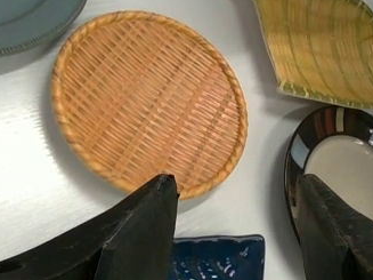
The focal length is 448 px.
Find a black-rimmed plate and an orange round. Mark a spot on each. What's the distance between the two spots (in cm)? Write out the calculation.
Black-rimmed plate: pixel (363, 178), depth ≈ 50.6 cm
Orange round: pixel (148, 102), depth ≈ 39.0 cm
Difference across the image ≈ 23.0 cm
Depth difference = 50.6 - 39.0 = 11.6 cm
Total distance = sqrt(difference across the image^2 + depth difference^2) = sqrt(23.0^2 + 11.6^2) = 25.8 cm
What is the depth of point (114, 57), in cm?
38.2
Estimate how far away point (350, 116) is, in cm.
51.7
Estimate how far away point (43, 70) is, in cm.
35.8
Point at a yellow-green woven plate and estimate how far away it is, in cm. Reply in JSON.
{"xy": [326, 43], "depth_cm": 56.8}
